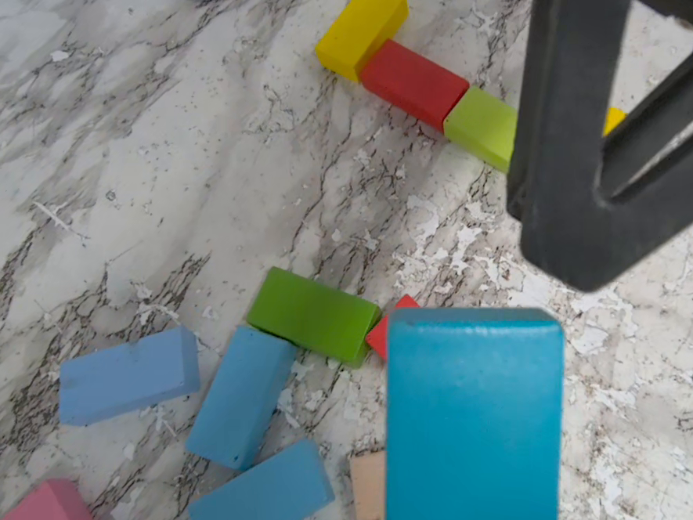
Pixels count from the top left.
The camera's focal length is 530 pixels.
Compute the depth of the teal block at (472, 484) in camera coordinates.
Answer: The teal block at (472, 484) sits about 3.1 inches away.
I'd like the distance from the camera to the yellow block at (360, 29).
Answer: The camera is 12.9 inches from the yellow block at (360, 29).
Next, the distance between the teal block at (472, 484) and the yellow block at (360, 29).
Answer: Just about 11.8 inches.
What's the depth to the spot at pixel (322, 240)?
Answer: Looks like 11.9 inches.
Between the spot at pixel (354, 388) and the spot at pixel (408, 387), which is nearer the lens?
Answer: The spot at pixel (408, 387), I think.
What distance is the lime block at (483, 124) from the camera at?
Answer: The depth is 11.2 inches.
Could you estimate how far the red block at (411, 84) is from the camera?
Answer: Looks like 12.0 inches.
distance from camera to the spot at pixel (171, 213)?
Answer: The depth is 13.0 inches.
